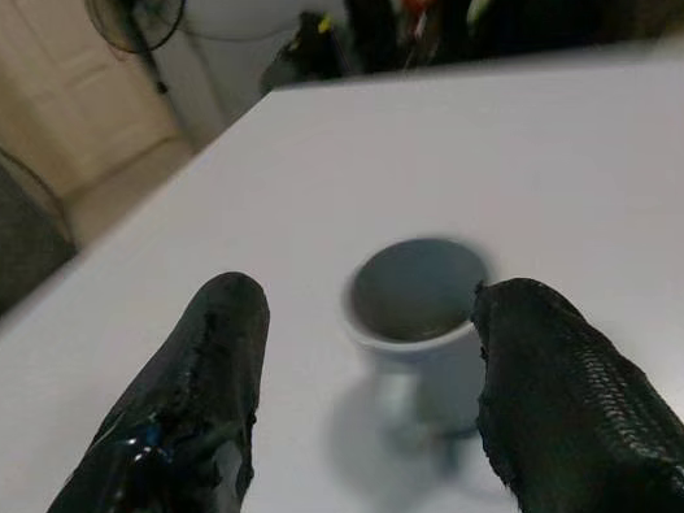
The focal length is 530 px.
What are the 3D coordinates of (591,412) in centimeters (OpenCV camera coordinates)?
(3.0, 1.9, 6.5)

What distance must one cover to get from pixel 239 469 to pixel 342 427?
0.772 ft

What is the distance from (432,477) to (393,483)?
0.79 inches

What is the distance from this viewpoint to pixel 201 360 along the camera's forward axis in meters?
0.069

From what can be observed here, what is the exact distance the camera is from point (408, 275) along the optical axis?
27.3cm

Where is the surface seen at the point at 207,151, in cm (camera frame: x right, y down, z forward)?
(-18.7, -14.6, 72.4)

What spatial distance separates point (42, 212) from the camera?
2.929 feet

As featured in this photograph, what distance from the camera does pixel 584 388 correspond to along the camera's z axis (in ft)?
0.219

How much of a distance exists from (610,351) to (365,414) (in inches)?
9.43

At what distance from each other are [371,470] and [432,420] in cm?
4.1

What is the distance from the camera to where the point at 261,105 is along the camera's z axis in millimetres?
773

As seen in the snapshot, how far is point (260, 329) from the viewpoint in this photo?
0.304 ft

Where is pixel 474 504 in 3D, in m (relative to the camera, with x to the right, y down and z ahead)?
(0.062, 0.115, 0.246)

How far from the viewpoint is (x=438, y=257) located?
267 mm

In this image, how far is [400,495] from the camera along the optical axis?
0.261 meters

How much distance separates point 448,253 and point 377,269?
0.036m

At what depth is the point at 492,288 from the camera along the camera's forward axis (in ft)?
0.332
